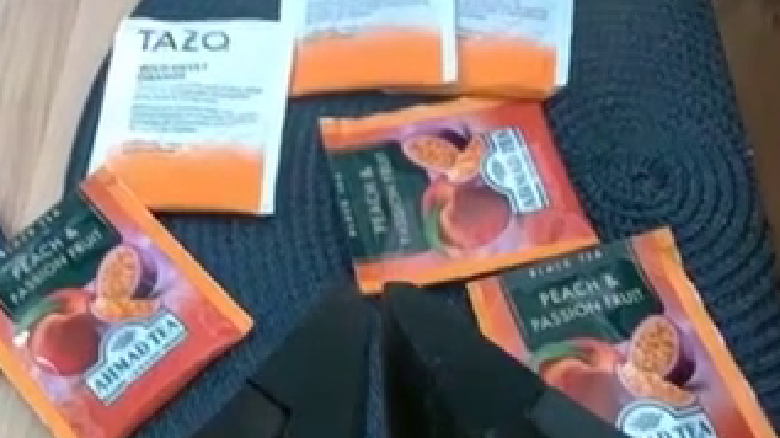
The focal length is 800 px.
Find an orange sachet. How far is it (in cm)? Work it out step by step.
Pixel: (97, 313)
Opposite edges: (12, 384), (174, 240)
Span in the image = √((174 - 12)² + (384 - 240)²) = 217 px
Actual span ≈ 6.4 cm
Depth = focal length · actual span / span in the image = 800 · 6.4 / 217 = 23.6 cm
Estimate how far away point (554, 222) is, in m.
0.249
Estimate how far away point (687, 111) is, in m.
0.271
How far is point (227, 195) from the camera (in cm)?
26.3
